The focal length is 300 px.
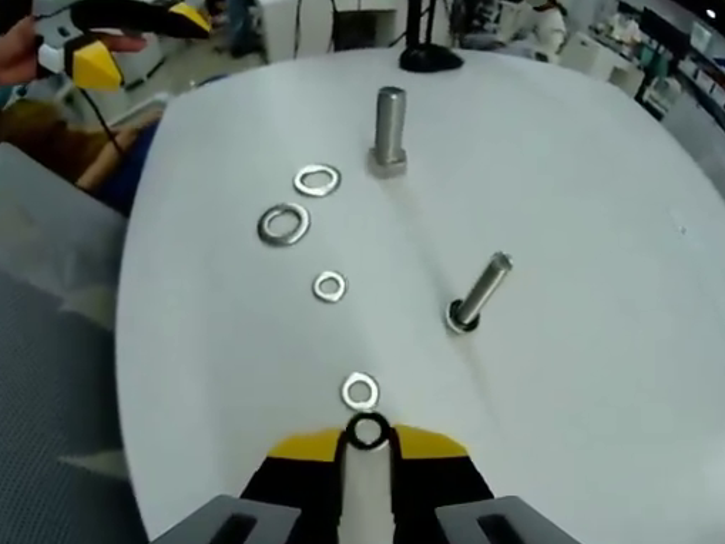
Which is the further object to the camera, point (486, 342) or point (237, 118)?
point (237, 118)

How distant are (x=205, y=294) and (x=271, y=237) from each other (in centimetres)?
5.6

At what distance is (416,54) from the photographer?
332 millimetres

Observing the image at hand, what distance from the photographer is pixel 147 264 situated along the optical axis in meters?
0.184

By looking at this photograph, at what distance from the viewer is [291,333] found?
0.158 m

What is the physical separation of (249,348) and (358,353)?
59 mm

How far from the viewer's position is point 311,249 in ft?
0.614

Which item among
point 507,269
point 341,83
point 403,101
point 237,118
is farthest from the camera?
point 341,83

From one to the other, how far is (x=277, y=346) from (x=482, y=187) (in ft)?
0.620

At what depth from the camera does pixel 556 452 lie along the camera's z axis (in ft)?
0.388

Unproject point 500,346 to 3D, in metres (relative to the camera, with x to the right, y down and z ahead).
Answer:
(0.078, 0.041, 0.152)

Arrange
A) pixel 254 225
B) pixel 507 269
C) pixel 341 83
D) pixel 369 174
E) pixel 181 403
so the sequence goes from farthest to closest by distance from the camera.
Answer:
pixel 341 83 → pixel 369 174 → pixel 254 225 → pixel 181 403 → pixel 507 269

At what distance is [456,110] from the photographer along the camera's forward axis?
0.289m

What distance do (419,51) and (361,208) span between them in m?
0.306

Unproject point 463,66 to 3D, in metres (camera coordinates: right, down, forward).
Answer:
(0.163, -0.337, 0.385)

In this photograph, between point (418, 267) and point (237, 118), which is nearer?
point (418, 267)

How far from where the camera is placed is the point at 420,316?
163mm

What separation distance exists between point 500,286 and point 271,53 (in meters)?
2.168

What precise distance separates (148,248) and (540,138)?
0.395 metres

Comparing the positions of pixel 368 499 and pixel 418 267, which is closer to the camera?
pixel 368 499

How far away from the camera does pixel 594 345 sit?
0.150 meters

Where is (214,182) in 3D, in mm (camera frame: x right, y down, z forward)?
(-125, -78, 227)

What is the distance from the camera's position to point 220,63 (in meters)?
2.584
